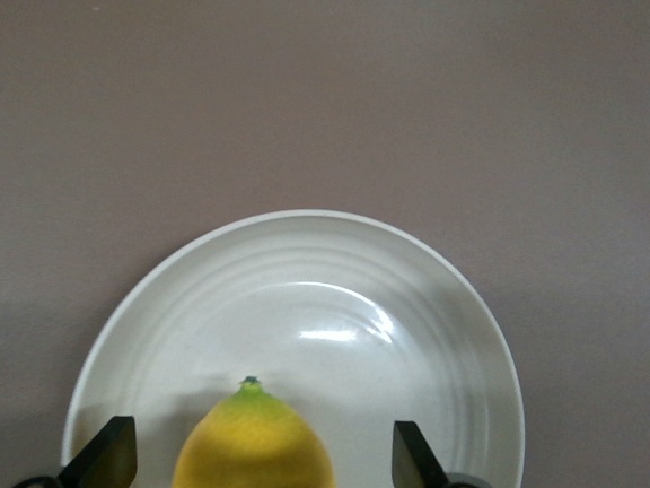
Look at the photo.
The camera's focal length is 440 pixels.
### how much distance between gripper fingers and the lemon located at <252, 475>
2.2 cm

